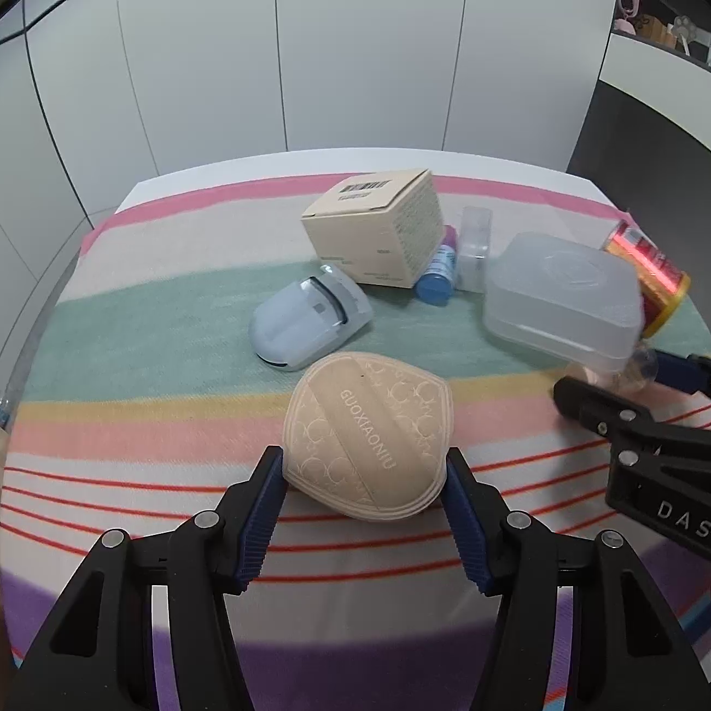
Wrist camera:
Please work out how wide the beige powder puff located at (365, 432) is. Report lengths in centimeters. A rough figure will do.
6cm

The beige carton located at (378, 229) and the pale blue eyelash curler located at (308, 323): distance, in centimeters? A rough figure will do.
5cm

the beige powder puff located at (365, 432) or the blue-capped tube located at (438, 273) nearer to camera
The beige powder puff

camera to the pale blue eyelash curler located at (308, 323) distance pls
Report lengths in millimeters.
147mm

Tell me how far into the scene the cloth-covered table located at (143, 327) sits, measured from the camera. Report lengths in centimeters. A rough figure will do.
16cm

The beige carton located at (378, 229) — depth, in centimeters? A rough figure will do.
13cm

